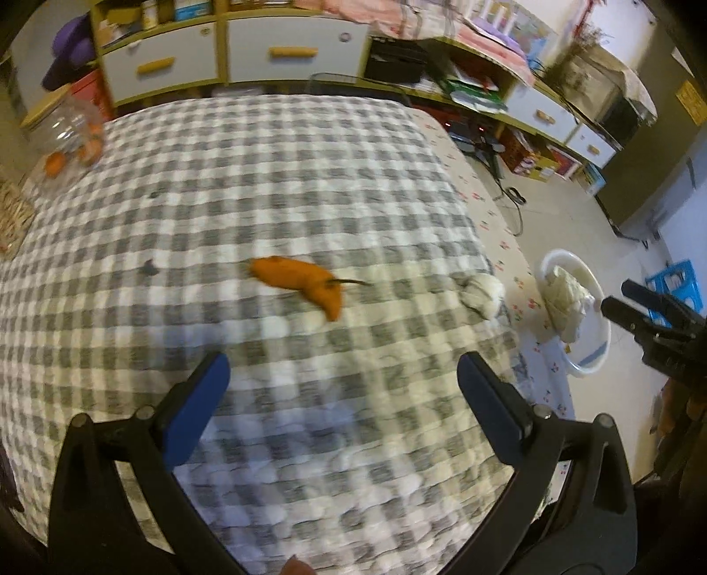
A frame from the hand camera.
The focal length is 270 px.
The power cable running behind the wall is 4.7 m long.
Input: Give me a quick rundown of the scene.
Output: A gripper is held over a broad surface covered by a grey and white checked cloth, with an orange item near the middle and a crumpled whitish item near the right edge. Behind it are white drawers with yellow trim and cluttered shelves. On the floor to the right there's a round white basin.
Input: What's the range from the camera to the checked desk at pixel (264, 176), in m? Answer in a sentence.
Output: The depth of the checked desk at pixel (264, 176) is 0.251 meters.
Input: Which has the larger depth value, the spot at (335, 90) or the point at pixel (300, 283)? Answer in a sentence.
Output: Of the spot at (335, 90) and the point at pixel (300, 283), the more remote from the camera is the spot at (335, 90).
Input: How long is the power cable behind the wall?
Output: The power cable behind the wall is 4.7 m long.
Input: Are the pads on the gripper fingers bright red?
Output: No, the pads on the gripper fingers are dark blue.
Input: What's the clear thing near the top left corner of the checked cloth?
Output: It's a clear jar with a few orange-brown round things in it.
